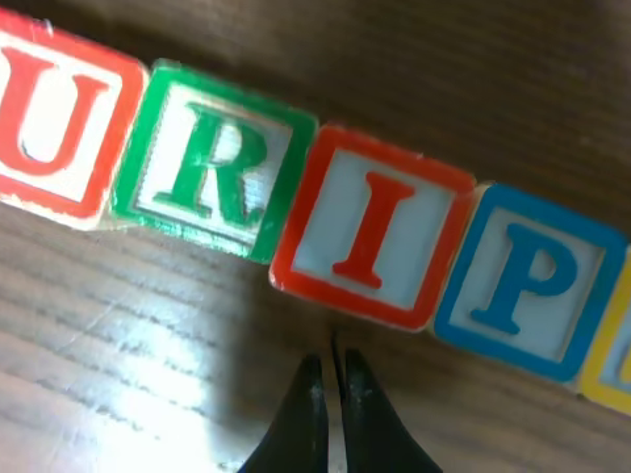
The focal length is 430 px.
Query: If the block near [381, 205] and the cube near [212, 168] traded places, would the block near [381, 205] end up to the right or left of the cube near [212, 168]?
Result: Left.
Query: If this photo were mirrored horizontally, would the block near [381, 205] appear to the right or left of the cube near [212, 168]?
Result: Left.
